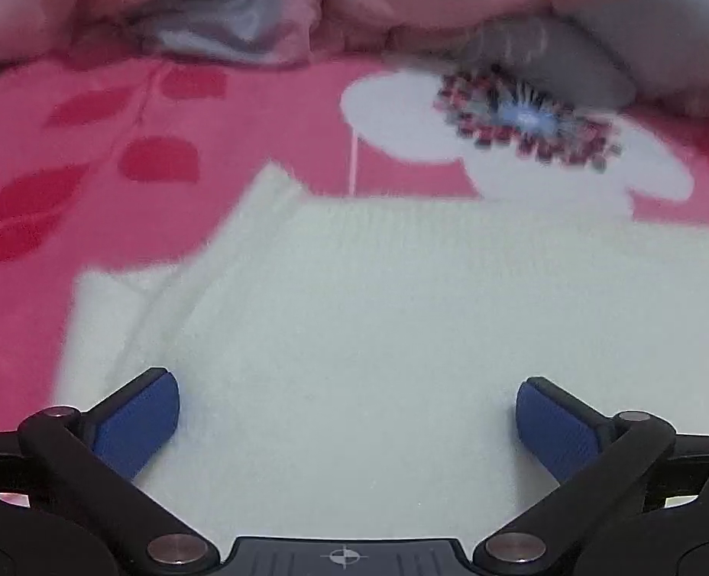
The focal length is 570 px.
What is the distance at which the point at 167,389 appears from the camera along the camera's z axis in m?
0.135

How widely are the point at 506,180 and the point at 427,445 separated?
201mm

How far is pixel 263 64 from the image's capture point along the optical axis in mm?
363

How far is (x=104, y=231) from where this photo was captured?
0.232m

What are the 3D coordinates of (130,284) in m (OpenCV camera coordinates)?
(-0.072, 0.000, 0.174)

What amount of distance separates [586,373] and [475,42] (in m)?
0.302

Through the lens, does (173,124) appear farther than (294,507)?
Yes

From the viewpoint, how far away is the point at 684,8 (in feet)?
1.056

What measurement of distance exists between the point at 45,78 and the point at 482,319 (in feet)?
1.035

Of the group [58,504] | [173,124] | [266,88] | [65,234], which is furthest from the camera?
[266,88]

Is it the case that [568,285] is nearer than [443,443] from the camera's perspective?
No

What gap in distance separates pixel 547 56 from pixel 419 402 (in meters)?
0.326

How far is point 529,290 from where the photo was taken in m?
0.198

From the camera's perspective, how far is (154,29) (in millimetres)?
355

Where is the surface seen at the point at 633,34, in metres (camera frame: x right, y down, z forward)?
(0.208, -0.184, 0.358)

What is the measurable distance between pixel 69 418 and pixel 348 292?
108 millimetres

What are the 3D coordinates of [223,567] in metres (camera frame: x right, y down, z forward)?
(-0.016, 0.034, 0.062)

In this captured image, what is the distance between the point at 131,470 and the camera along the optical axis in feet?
0.381

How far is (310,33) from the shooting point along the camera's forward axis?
0.368 meters

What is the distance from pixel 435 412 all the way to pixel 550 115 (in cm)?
29.6

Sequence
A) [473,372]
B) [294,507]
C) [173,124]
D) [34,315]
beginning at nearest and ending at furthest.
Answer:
[294,507]
[473,372]
[34,315]
[173,124]

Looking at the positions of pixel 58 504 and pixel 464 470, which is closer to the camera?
pixel 58 504

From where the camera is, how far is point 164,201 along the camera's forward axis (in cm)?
25.6
